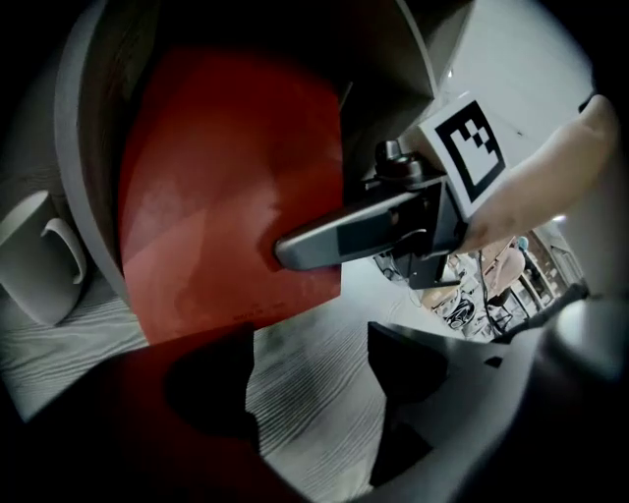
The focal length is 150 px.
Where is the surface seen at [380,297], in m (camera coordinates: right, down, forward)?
(0.115, 0.077, 0.233)

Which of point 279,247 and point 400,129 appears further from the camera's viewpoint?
point 400,129

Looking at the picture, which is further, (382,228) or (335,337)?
(335,337)

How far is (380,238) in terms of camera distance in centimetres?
10.6

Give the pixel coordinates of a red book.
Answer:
[237,176]

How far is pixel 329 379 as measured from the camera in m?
0.11

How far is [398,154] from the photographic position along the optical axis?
0.391 feet

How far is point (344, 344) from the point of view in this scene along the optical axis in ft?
0.49

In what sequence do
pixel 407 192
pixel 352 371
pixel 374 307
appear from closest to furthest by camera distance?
pixel 407 192
pixel 352 371
pixel 374 307

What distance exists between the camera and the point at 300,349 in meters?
0.13

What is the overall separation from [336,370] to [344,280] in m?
0.13

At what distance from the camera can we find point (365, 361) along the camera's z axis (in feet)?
0.46

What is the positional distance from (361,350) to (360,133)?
0.920 feet

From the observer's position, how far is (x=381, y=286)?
0.26m

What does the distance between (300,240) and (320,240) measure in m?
0.01

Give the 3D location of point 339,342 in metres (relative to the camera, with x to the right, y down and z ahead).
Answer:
(0.029, 0.101, 0.149)

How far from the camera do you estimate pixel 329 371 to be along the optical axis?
121 millimetres

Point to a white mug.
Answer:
(38,260)

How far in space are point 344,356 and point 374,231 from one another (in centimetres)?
13.2
